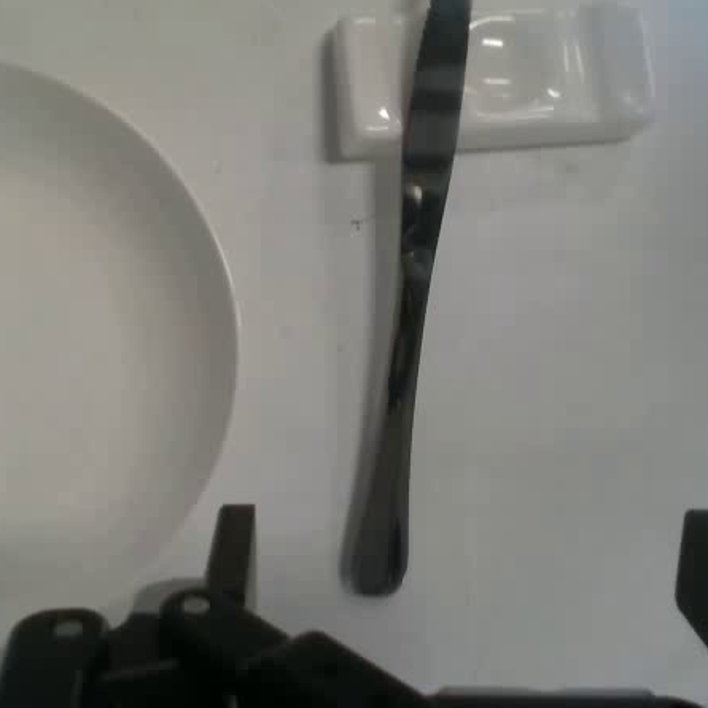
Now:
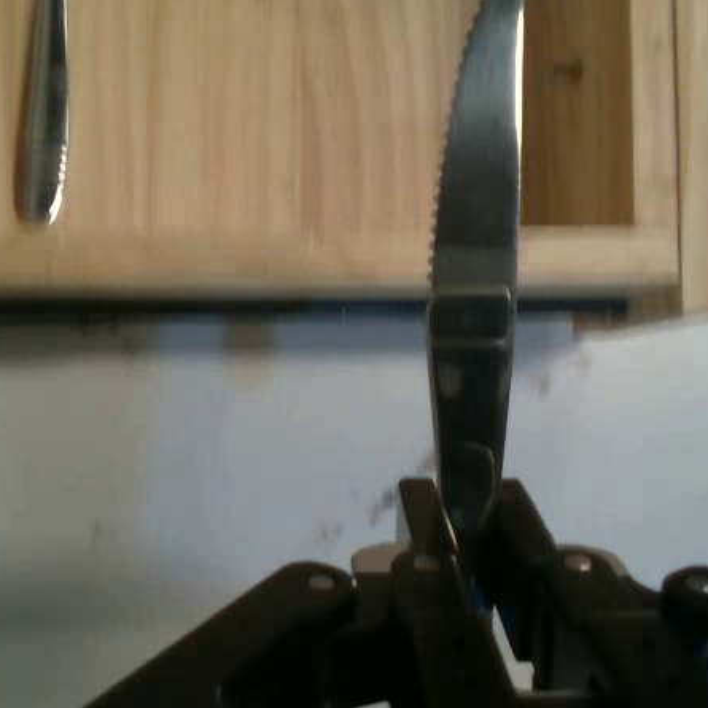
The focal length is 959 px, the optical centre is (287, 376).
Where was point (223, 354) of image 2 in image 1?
out of view
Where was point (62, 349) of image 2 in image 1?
out of view
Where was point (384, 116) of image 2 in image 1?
out of view
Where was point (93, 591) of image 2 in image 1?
out of view
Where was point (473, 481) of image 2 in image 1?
moved
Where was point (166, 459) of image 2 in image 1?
out of view
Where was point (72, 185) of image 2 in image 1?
out of view
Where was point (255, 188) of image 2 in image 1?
out of view
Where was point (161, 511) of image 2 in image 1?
out of view
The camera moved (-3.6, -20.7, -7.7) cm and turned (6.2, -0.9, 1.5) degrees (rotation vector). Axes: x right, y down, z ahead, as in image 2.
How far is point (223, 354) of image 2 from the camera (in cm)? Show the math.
In image 1: out of view, so can't triangulate
Depth ≈ 39.9 cm
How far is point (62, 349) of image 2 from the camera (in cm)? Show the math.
In image 1: out of view, so can't triangulate
Depth ≈ 39.5 cm
